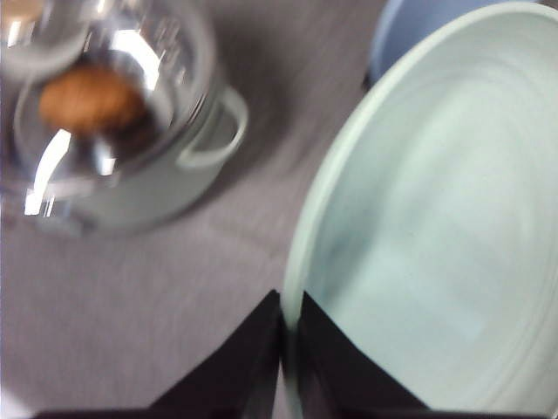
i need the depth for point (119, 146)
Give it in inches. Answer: Estimated at 16.2 in.
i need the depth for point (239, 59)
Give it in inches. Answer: Estimated at 19.1 in.
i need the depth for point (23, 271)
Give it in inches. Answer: Estimated at 15.9 in.
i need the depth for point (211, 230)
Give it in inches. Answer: Estimated at 16.4 in.
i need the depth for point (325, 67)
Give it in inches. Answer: Estimated at 19.0 in.
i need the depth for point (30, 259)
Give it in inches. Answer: Estimated at 16.0 in.
